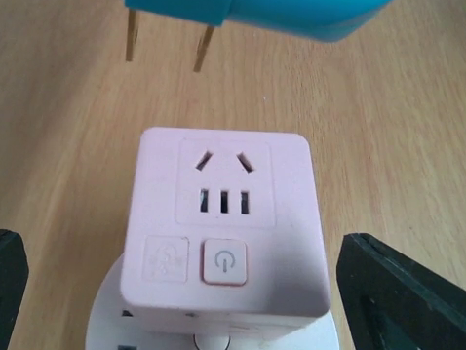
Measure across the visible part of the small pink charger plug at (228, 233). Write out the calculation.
Real size ~ 5.7 cm
Opposite edges: (128, 229), (322, 238)
Size in pixels = sqrt((322 - 128)**2 + (238 - 229)**2) = 194 px
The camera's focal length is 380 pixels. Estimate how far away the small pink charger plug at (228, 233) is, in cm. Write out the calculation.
Depth = focal length * real size / size in pixels = 380 * 5.7 / 194 = 11.2 cm
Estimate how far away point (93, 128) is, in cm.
23.8
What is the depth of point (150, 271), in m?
0.107
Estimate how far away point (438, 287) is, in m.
0.067
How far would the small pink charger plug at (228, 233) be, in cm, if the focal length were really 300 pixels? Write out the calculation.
Depth = focal length * real size / size in pixels = 300 * 5.7 / 194 = 8.8 cm
